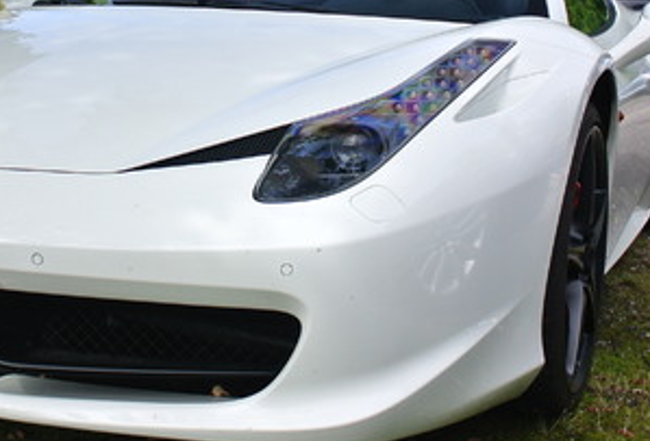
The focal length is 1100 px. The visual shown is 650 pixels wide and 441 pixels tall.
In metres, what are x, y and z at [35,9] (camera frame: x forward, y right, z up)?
(3.21, -0.87, 0.63)

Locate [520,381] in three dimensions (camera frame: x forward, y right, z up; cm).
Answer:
(225, 38, -32)

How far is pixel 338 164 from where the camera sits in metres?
1.99

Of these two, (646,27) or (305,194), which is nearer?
(305,194)

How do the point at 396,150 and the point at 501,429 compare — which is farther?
the point at 501,429

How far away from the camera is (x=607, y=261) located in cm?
314

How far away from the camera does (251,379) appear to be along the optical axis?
1984 mm

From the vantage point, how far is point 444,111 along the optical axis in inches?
82.7

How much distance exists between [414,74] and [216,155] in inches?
18.4

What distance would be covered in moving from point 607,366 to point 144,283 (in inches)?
64.5

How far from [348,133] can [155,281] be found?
47 centimetres

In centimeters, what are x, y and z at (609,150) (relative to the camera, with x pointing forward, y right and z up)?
(297, 75, 19)

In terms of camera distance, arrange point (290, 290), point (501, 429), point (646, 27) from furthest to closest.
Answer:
point (646, 27) > point (501, 429) > point (290, 290)

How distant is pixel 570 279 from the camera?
265cm

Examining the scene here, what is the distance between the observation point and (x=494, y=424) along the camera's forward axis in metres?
2.59

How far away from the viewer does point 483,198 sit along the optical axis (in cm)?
206

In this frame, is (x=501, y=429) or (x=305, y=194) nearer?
(x=305, y=194)

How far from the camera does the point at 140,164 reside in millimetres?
2009

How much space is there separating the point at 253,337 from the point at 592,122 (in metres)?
1.13

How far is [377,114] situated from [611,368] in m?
1.32

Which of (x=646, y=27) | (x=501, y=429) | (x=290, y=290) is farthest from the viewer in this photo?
(x=646, y=27)

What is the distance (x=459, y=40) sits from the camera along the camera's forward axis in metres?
2.43

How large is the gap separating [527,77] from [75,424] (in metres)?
1.17
